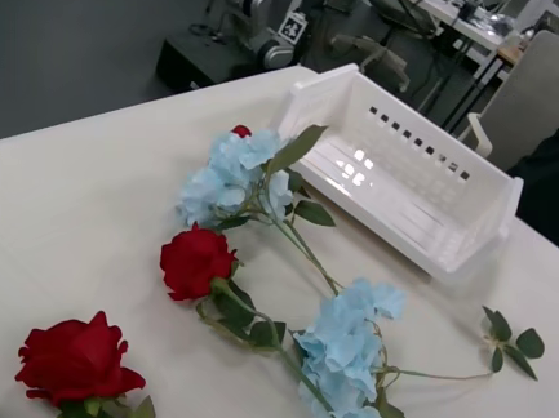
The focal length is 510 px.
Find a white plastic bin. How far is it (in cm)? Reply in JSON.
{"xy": [396, 178], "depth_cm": 92.5}
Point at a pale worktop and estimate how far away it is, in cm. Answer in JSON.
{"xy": [56, 225], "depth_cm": 52.7}
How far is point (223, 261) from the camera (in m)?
0.495
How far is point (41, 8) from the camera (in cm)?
249.2
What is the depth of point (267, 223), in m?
0.675
